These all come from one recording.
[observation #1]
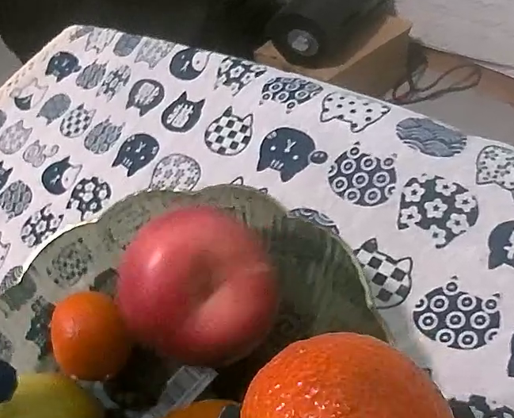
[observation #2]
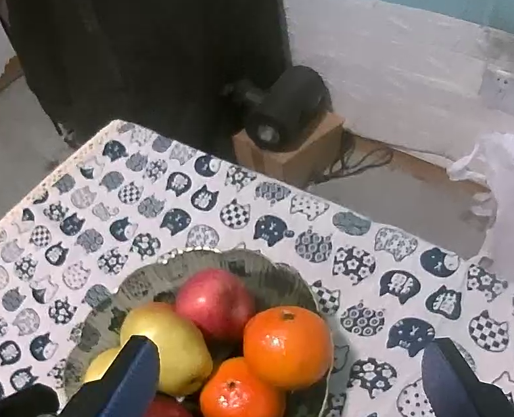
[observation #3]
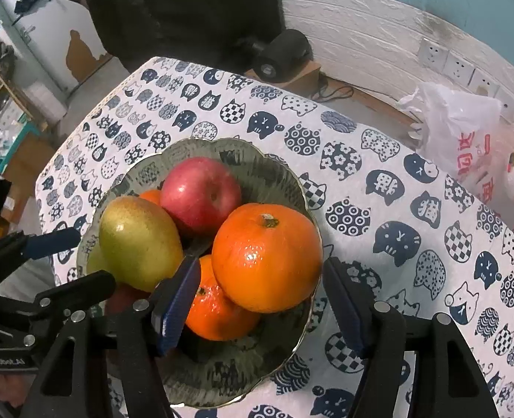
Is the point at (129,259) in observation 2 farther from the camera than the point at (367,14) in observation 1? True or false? False.
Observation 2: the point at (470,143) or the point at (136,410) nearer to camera The point at (136,410).
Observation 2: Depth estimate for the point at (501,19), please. About 58.6 cm.
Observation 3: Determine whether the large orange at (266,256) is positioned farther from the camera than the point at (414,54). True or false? False.
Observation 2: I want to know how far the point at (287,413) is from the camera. About 29.4 cm.
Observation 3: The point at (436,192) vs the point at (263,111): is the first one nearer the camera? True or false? True.
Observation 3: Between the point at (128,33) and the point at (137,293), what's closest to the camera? The point at (137,293).
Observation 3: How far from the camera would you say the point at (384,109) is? About 65.7 cm.
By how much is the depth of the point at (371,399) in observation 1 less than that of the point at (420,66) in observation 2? 69.6 cm.
